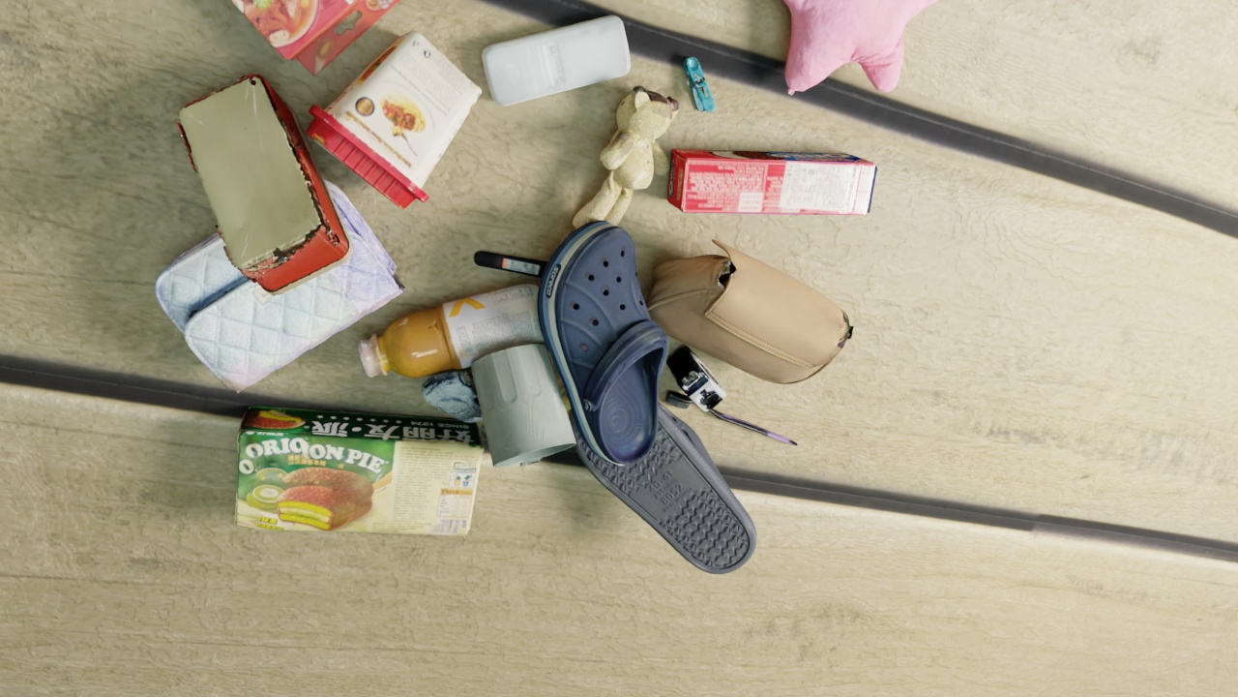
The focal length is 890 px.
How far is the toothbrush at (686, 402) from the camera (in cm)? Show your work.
Edges: (666, 392), (791, 445)
Actual size across the line of sight ≈ 16.0 cm
Size in the image = √((791 − 666)² + (445 − 392)²) = 136 px
Distance = focal length × actual size / size in the image = 890 × 16.0 / 136 = 104.7 cm
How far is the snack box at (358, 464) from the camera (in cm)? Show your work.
Edges: (237, 467), (478, 477)
Actual size across the line of sight ≈ 25.2 cm
Size in the image = √((478 − 237)² + (477 − 467)²) = 241 px
Distance = focal length × actual size / size in the image = 890 × 25.2 / 241 = 93.1 cm
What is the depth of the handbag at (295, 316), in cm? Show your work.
Edges: (185, 340), (371, 227)
Actual size across the line of sight ≈ 20.1 cm
Size in the image = √((371 − 185)² + (340 − 227)²) = 218 px
Distance = focal length × actual size / size in the image = 890 × 20.1 / 218 = 82.1 cm
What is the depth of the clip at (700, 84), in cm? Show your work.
Edges: (688, 56), (707, 112)
Actual size across the line of sight ≈ 5.7 cm
Size in the image = √((707 − 688)² + (112 − 56)²) = 59 px
Distance = focal length × actual size / size in the image = 890 × 5.7 / 59 = 86.0 cm
